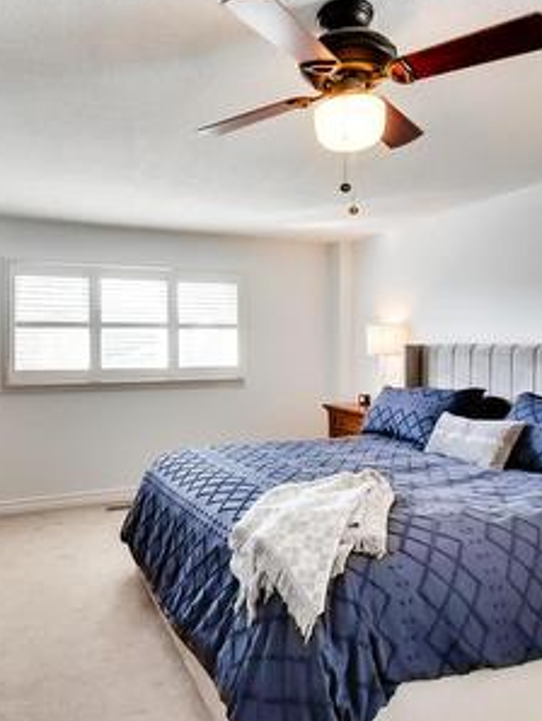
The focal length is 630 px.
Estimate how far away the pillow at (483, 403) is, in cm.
398.0
